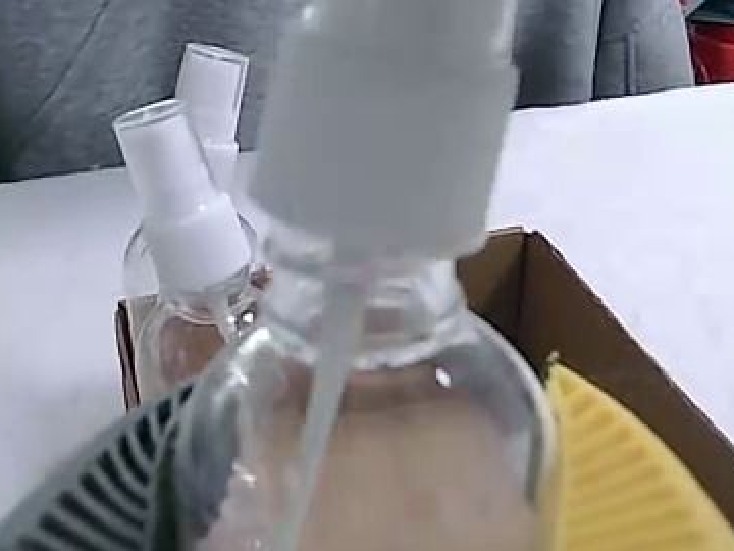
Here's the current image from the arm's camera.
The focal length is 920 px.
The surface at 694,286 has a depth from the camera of 0.410 metres.
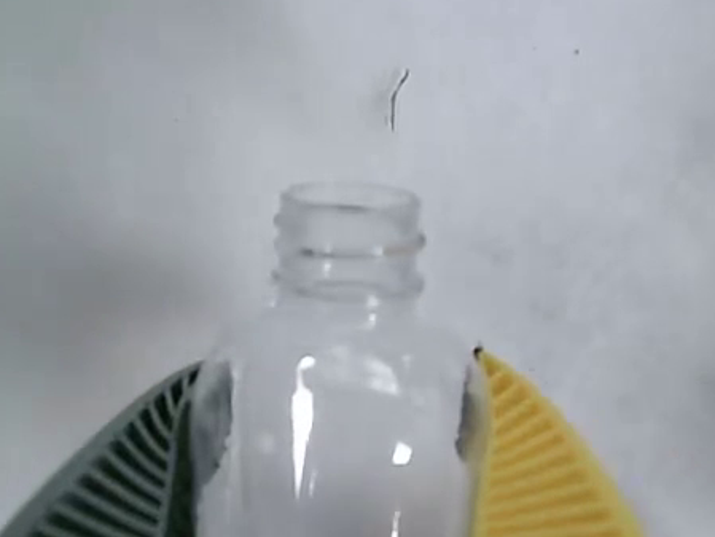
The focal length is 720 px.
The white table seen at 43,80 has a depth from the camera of 0.181 metres.
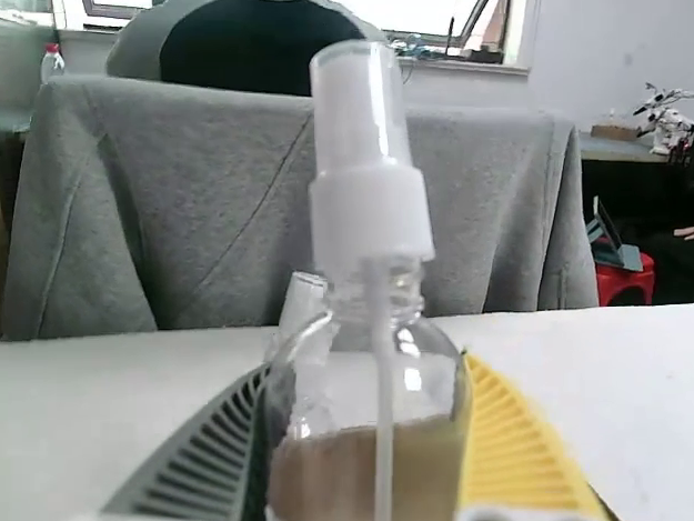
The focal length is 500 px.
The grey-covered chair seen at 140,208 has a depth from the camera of 0.381 metres.
